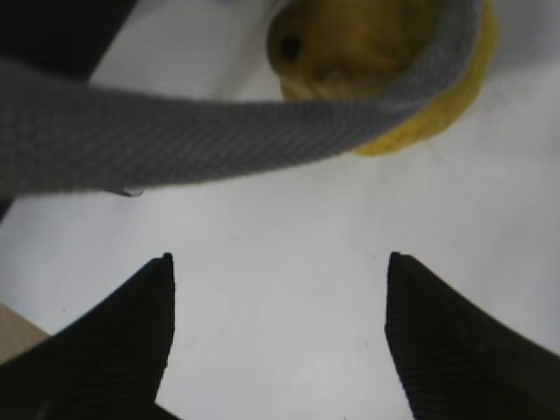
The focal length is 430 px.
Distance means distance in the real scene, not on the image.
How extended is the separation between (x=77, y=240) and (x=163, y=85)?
0.113 meters

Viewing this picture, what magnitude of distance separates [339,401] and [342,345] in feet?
0.114

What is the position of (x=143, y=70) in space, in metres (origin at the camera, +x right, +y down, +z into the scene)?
(-0.073, -0.065, 0.228)

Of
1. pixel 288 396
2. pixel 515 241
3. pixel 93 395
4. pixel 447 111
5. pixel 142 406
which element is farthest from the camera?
pixel 288 396

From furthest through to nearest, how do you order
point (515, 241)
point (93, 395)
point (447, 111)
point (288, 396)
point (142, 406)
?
1. point (288, 396)
2. point (515, 241)
3. point (447, 111)
4. point (142, 406)
5. point (93, 395)

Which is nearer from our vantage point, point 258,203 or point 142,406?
point 142,406

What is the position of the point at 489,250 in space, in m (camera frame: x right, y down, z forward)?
(0.097, 0.026, 0.202)

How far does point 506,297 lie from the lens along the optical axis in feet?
0.669

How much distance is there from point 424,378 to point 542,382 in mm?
33

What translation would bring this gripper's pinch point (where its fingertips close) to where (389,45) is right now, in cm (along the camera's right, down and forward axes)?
(3.5, -7.2, 1.3)

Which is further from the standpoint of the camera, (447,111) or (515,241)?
(515,241)

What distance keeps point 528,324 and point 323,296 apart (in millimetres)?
98

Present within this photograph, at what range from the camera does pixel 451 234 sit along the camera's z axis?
205mm

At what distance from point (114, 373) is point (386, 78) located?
0.110m

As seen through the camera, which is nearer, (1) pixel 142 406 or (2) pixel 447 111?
(1) pixel 142 406

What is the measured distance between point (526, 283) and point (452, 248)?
3.6 centimetres

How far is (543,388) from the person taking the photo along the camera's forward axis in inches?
2.44

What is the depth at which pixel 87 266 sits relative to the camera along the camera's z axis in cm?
26.9

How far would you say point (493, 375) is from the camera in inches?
2.62

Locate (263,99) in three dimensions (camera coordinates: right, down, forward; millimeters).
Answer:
(-9, -47, 214)

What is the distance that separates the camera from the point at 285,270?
0.233 m

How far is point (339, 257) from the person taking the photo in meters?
0.223

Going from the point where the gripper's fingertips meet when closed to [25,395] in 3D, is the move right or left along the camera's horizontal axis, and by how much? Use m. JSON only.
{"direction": "left", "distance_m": 0.035}

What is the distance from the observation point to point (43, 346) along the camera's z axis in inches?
3.00

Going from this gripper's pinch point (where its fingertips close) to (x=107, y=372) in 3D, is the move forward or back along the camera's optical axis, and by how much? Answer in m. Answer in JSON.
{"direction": "back", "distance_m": 0.043}

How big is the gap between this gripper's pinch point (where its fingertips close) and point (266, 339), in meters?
0.138

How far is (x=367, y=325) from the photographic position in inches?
8.94
